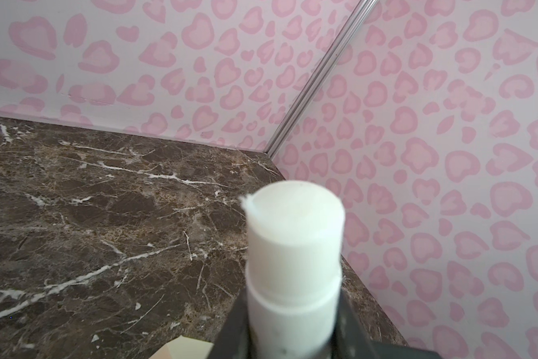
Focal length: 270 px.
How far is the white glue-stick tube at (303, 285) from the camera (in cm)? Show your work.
Real span: about 2.3 cm
Edges: (246, 285), (340, 285)
Apparent span = 340 - 246 = 94 px
Depth = focal length * real span / apparent span = 270 * 2.3 / 94 = 6.6 cm
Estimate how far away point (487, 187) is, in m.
0.61
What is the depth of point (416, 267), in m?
0.67
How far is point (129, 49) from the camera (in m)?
0.52
